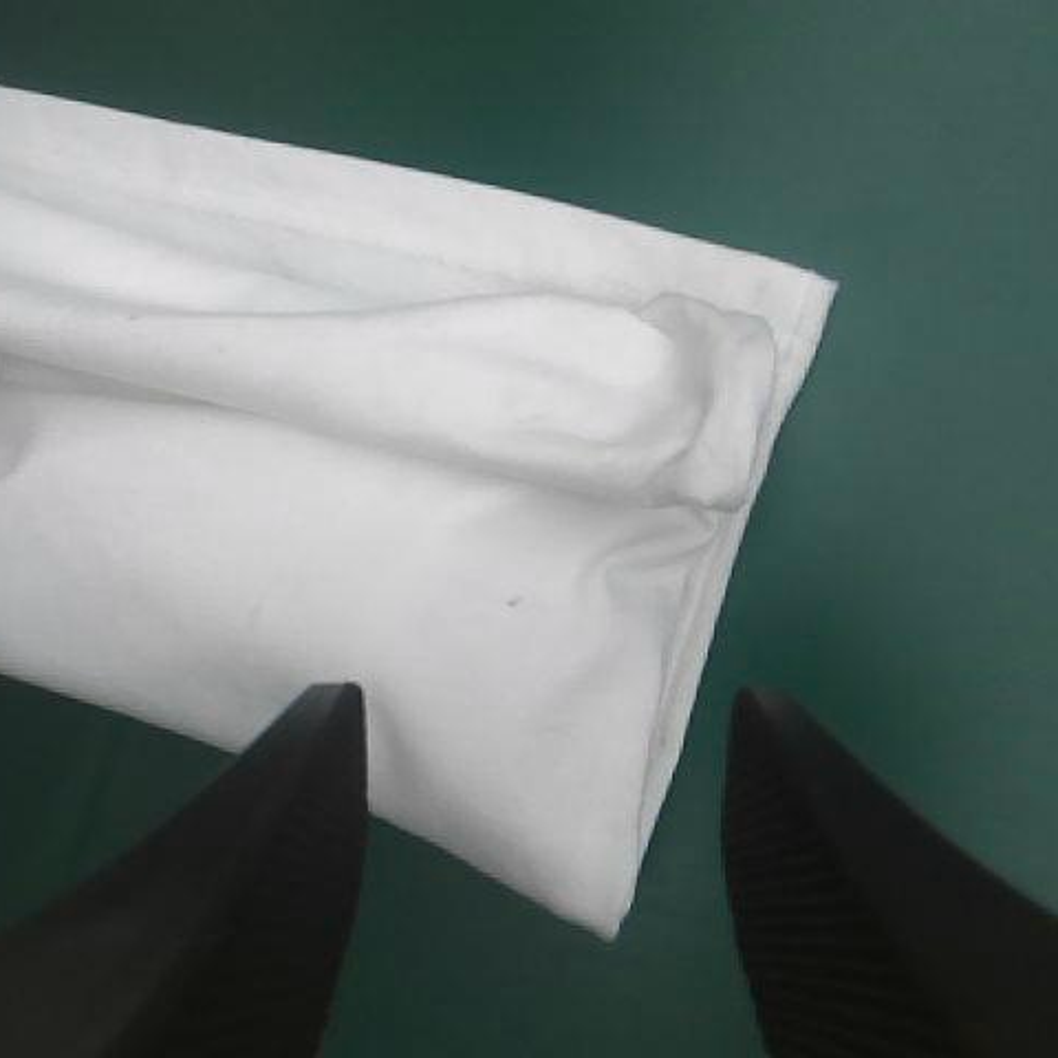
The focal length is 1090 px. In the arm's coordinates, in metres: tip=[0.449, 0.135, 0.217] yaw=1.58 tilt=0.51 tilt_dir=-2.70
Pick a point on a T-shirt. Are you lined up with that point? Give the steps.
T-shirt: at (274, 508)
Going straight down, the gripper lands at: (650, 686)
Error right in the image ~ -0.088 m
Error up in the image ~ 0.037 m
Image right, in the arm's axes = (cos(yaw), sin(yaw)) = (cos(1.58), sin(1.58)) = (-0.009, 1.000)
Image up, in the arm's axes = (-sin(yaw), cos(yaw)) = (-1.000, -0.009)
Move = error right * image right + error up * image up = -0.088 * (-0.009, 1.000) + 0.037 * (-1.000, -0.009) = (-0.036, -0.088) m
Target = tip + move = (0.449, 0.135) + (-0.036, -0.088) = (0.413, 0.047) m
Length of the move = sqrt((-0.036)**2 + (-0.088)**2) = 0.095 m
Lined up (within 0.02 m)? 0.095 >= 0.02, so no
